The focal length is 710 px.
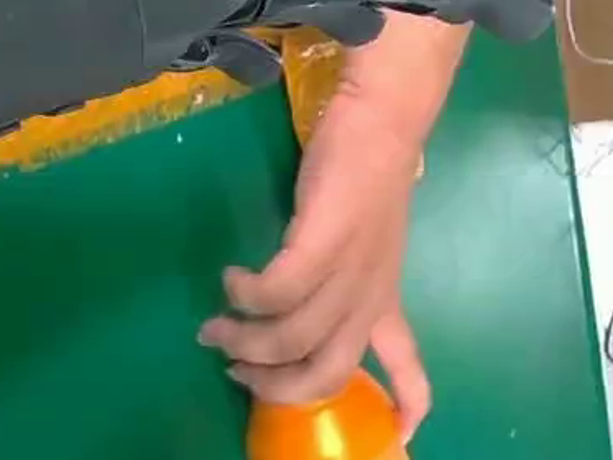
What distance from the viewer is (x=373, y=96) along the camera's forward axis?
345 millimetres

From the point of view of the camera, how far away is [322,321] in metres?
0.329

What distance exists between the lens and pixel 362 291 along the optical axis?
1.139 ft

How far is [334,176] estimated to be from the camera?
1.092ft

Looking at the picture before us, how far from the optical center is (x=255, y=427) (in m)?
0.359

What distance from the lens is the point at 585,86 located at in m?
0.735

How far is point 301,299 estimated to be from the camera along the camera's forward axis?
1.056 feet

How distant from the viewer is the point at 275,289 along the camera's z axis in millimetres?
312

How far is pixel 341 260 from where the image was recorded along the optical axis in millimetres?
333
